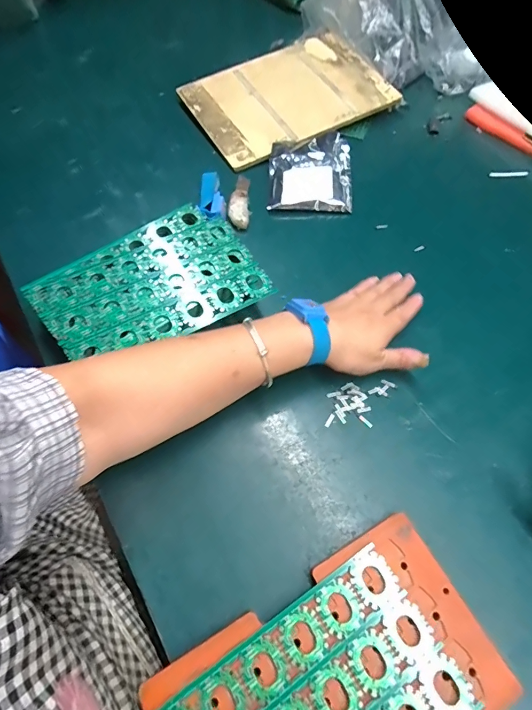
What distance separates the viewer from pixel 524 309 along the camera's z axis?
45.4 centimetres

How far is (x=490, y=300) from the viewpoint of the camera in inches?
18.25

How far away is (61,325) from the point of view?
366 mm

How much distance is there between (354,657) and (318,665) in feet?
0.088

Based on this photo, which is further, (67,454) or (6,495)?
(67,454)

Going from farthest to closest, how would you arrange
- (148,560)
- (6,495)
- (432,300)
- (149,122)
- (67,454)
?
1. (149,122)
2. (432,300)
3. (148,560)
4. (67,454)
5. (6,495)

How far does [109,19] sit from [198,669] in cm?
111.5

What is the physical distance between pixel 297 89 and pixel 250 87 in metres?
0.078

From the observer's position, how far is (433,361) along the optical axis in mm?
424

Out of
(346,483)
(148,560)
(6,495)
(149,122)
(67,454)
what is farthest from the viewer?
(149,122)

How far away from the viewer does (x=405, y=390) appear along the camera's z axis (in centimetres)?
40.5

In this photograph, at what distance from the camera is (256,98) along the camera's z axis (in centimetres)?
63.3

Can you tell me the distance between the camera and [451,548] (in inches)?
13.16

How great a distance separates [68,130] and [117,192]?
19.8 centimetres

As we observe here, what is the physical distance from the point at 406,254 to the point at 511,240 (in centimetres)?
14.0

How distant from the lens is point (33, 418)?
0.756 feet

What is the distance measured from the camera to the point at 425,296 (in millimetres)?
468

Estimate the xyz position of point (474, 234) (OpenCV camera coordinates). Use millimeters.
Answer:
(277, -159, 513)

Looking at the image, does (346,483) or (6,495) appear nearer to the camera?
(6,495)

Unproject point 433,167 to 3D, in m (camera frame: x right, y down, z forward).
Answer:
(0.252, -0.280, 0.578)

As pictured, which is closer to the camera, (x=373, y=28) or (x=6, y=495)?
(x=6, y=495)

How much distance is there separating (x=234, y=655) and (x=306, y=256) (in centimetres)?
41.6

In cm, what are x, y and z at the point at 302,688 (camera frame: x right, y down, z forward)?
(2.6, 23.5, 27.3)
